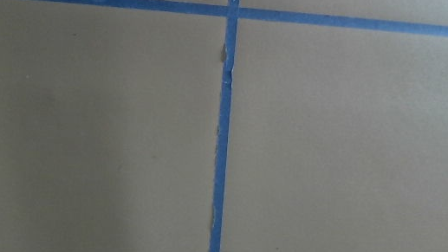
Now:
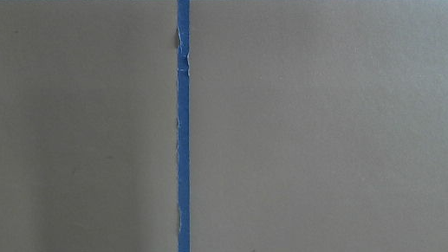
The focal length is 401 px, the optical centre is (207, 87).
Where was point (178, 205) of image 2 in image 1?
[212, 205]
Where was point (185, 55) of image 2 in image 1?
[230, 69]
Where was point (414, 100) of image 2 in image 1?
[425, 124]
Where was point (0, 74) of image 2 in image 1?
[56, 73]
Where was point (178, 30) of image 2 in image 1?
[225, 46]
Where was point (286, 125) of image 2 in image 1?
[314, 138]
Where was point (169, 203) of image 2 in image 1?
[204, 202]
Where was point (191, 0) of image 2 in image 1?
[239, 19]
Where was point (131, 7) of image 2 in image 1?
[184, 21]
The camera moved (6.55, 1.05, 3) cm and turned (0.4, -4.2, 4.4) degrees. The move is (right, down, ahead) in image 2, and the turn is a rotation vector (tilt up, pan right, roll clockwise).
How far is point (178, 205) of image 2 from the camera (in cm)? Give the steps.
Match in image 1: (212, 205)
Lens distortion: small
Without the rotation = (212, 205) rotated by (-0.4, 4.2, -4.4) degrees = (251, 207)
Disparity in x = 251 - 178 = 73 px
Pixels from centre = 251 - 207 = 44 px
Depth = (focal length * move right - pixels from centre * move ahead) / disparity = (401 * 6.55 - 44 * 3) / 73 = (2626.55 - 132) / 73 = 2494.55 / 73 = 34.2 cm
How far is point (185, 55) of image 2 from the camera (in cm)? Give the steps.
Match in image 1: (230, 69)
Lens distortion: small
Without the rotation = (230, 69) rotated by (-0.4, 4.2, -4.4) degrees = (258, 69)
Disparity in x = 258 - 185 = 73 px
Pixels from centre = 258 - 207 = 51 px
Depth = (focal length * move right - pixels from centre * move ahead) / disparity = (401 * 6.55 - 51 * 3) / 73 = (2626.55 - 153) / 73 = 2473.55 / 73 = 33.9 cm
